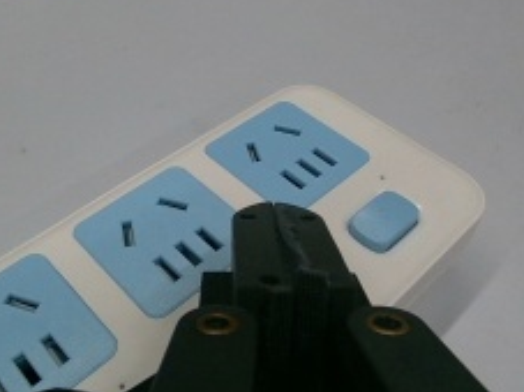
With columns numbered from the left edge, is the column shift that would bring the blue button at 386,217 to the centre negative or positive? Negative
After rotating the image 180 degrees, would the power strip at 58,319 be shown higher than the blue button at 386,217? Yes
If I exchange the positions of the power strip at 58,319 and the blue button at 386,217, which way does the power strip at 58,319 travel in this photo, left or right? Right
One statement says the power strip at 58,319 is right of the image centre; another says it is left. Which should be rejected, the first or the second? The first
